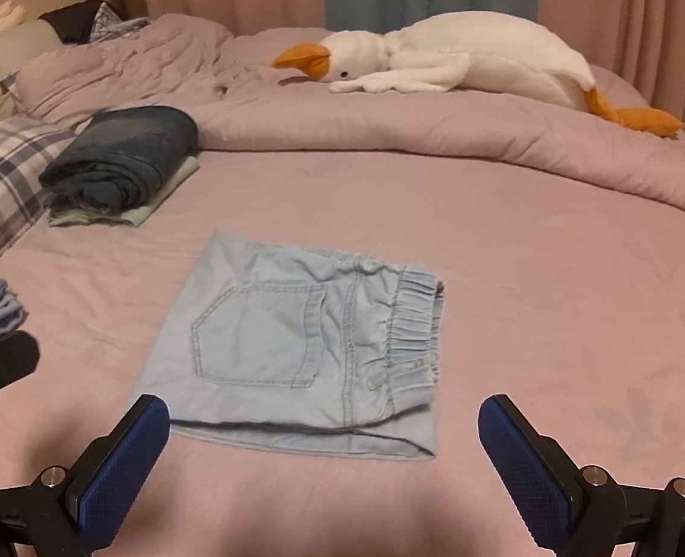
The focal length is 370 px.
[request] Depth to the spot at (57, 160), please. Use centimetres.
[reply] Approx. 41.3 cm
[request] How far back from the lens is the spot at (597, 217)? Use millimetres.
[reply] Approx. 422 mm
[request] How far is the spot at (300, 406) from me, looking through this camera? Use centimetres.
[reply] Approx. 23.8 cm
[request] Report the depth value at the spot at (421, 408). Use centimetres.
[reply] Approx. 24.8 cm
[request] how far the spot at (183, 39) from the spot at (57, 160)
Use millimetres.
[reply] Approx. 779 mm
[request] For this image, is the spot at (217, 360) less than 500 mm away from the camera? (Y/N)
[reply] Y
